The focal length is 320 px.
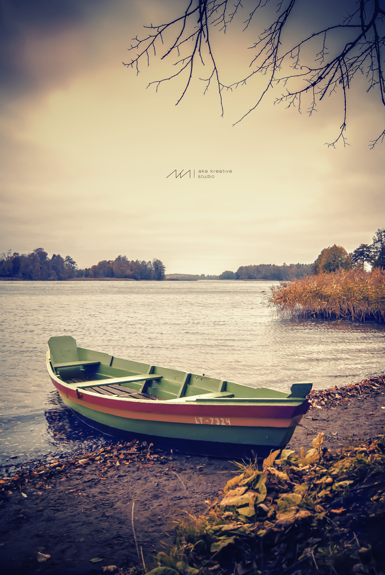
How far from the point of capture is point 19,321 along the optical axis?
26562 millimetres

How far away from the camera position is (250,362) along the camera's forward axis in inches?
535

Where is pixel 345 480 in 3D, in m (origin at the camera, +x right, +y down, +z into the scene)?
(1.36, 1.71, 2.86)

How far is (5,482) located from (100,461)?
1.44 meters

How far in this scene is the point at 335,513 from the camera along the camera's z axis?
2.50m

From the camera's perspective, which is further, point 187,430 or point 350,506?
point 187,430

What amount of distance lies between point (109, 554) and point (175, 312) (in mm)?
33424

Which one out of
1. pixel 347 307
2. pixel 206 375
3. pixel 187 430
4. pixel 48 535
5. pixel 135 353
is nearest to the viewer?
pixel 48 535

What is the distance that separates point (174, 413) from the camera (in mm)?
5148

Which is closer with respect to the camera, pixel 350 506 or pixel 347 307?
pixel 350 506

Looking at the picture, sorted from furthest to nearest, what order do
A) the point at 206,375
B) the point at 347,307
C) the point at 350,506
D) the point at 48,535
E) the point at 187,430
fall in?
the point at 347,307 → the point at 206,375 → the point at 187,430 → the point at 48,535 → the point at 350,506

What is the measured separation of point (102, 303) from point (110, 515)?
45.9 meters

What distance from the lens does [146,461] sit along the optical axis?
5.48 metres

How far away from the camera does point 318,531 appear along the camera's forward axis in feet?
7.96

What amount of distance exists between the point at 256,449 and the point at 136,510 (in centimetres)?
180

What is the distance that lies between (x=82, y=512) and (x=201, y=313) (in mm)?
31651

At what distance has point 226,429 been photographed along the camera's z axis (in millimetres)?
4730

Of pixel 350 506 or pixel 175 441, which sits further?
pixel 175 441

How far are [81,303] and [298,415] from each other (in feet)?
156

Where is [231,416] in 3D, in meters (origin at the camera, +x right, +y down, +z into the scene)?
(0.56, 1.85, 4.59)

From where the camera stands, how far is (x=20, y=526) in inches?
155

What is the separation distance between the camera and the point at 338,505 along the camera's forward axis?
260cm

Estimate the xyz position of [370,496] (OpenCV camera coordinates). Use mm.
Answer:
(1389, 1631, 2516)
